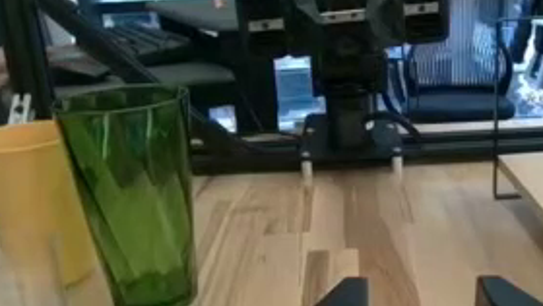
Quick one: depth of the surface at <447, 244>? 0.534 meters.
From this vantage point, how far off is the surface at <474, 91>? 3.134 meters.
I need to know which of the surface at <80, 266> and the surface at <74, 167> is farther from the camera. The surface at <80, 266>.
